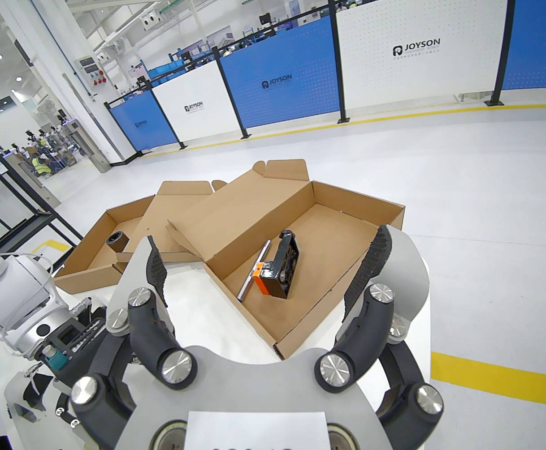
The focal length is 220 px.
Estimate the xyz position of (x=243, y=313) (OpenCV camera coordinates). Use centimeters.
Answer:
(-4.9, 13.8, 33.2)

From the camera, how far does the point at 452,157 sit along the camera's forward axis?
152.7cm

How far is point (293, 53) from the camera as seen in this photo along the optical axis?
223.9 centimetres

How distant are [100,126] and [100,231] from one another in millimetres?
4487

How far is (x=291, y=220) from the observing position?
515 mm

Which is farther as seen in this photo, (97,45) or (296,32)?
(97,45)

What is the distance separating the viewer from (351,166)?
5.912 feet

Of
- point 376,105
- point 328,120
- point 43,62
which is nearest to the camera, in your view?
point 376,105

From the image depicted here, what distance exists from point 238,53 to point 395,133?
6.453 ft

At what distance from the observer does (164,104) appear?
324.2 centimetres

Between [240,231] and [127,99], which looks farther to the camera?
[127,99]

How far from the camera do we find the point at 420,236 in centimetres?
117.7

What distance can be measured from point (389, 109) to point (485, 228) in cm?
178.4

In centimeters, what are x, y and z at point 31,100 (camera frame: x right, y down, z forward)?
(-509.8, -264.3, 395.5)

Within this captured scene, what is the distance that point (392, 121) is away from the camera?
2.162 metres

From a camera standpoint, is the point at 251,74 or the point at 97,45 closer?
the point at 251,74

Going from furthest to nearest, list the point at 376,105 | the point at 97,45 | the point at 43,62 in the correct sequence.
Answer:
the point at 97,45, the point at 43,62, the point at 376,105

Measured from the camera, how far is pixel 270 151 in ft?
8.206

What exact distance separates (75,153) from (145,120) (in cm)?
252.4

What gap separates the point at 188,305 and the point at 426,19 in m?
2.726

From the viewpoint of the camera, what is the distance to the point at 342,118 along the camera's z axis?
252.0 cm

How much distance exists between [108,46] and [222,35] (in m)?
2.700

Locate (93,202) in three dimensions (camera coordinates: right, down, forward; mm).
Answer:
(-2661, -320, 3038)
